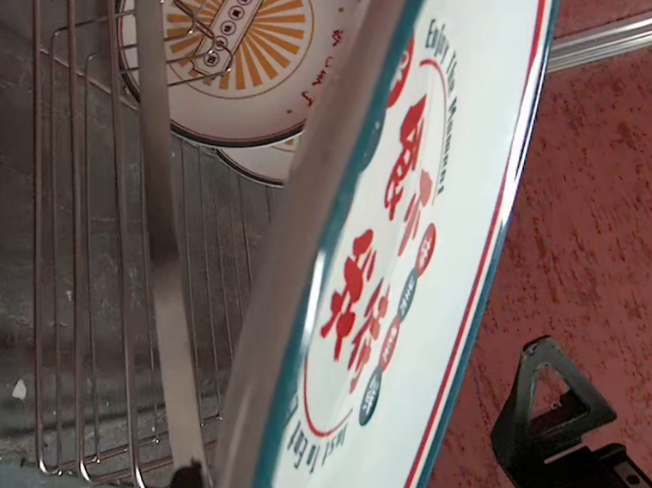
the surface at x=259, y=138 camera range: 37.9 cm
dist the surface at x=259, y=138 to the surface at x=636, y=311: 65.5 cm
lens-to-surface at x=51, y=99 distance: 31.6 cm
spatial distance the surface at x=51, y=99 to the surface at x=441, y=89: 25.8 cm
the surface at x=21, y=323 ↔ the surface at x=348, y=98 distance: 26.3 cm
